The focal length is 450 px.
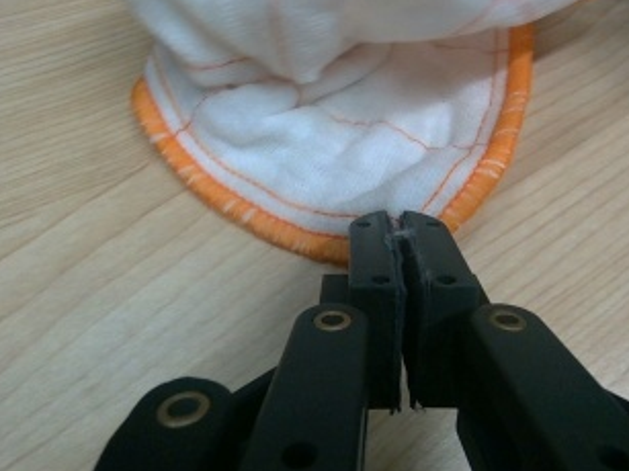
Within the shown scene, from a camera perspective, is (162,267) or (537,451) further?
(162,267)

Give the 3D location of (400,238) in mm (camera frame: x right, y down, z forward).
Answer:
(18, 1, 91)

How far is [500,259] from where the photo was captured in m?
0.11

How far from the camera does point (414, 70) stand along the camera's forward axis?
13.7cm

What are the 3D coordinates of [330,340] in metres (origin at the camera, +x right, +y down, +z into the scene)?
(0.003, 0.016, 0.066)

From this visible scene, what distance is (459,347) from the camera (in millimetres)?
73

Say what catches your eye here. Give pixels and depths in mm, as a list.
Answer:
- cloth (349, 144): 120 mm

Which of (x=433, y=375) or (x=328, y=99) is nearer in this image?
(x=433, y=375)

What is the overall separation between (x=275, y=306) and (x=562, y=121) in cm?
10.7

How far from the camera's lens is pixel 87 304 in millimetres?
111

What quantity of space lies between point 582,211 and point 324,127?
0.08 metres

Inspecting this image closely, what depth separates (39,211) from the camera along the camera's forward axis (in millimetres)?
124

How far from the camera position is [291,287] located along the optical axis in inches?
4.41

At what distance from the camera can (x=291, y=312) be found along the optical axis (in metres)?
0.11

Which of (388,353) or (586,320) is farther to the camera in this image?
(586,320)

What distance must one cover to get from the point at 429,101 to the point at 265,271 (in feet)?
0.24

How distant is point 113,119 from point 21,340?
0.07 m

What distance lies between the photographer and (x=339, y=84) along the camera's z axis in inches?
4.94
